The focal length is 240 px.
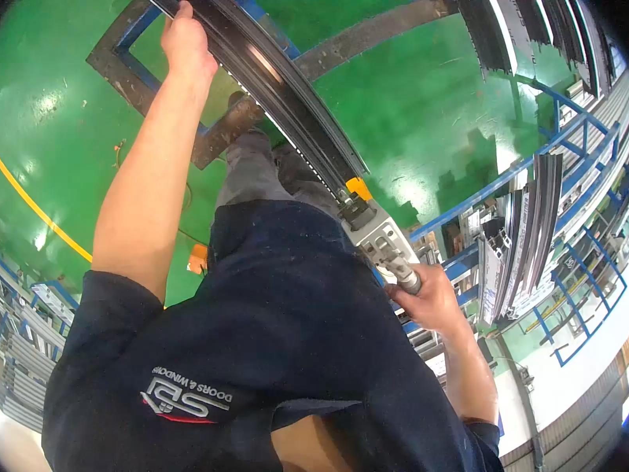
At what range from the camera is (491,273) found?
0.61 meters

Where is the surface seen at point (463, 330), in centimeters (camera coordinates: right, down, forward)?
(22.4, 13.7, 28.8)

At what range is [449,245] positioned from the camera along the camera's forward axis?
6.168ft

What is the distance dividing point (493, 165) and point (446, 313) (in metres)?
1.69

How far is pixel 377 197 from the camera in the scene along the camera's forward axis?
149.9cm

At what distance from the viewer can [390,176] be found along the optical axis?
53.68 inches

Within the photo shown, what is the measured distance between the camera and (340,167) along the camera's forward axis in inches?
15.77

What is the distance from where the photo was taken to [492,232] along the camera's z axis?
1.818 ft

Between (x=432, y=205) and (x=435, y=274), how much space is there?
4.707ft

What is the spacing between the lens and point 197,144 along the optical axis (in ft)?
1.19

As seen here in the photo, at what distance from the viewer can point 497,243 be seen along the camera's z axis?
1.792 ft

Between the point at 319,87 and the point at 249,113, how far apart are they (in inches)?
33.42

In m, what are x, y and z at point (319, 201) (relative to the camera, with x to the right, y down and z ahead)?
(0.015, -0.097, 0.682)

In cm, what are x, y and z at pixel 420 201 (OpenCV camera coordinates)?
(71.5, -23.2, 150.4)

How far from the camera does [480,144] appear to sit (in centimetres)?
121.1
